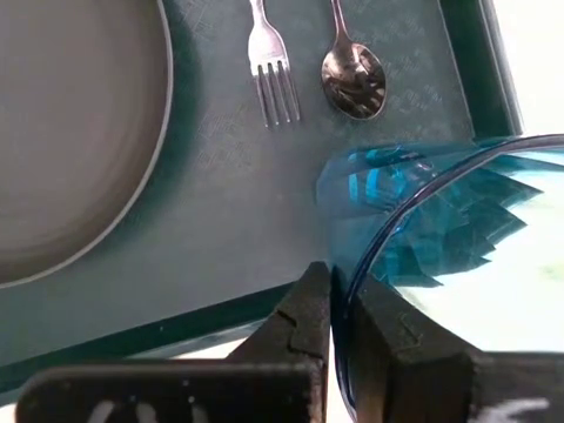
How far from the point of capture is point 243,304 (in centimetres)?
26.0

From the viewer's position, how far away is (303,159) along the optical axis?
255 millimetres

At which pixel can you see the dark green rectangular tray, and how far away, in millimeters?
[431,71], 245 millimeters

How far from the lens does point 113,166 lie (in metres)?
0.260

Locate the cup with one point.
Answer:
(479, 254)

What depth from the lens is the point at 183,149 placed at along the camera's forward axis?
258 mm

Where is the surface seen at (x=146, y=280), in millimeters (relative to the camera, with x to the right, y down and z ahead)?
(-93, 47, 268)

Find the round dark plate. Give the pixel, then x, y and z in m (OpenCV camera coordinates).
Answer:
[21,140], at (-0.174, -0.048, 0.261)

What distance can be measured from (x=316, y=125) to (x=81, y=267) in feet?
0.615

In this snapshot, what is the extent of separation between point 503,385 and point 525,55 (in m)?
0.276

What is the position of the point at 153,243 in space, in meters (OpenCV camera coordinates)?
(-0.088, 0.022, 0.265)

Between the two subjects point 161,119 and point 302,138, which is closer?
point 161,119

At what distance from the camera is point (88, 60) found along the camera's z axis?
254mm

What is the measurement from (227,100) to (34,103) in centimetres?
12.8

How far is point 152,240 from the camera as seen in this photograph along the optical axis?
0.265 m

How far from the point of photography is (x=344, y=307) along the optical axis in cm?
8.6

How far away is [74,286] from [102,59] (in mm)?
154

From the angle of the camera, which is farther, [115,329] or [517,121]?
[115,329]

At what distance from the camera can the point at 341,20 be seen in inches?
9.58

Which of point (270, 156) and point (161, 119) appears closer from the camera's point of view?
point (161, 119)
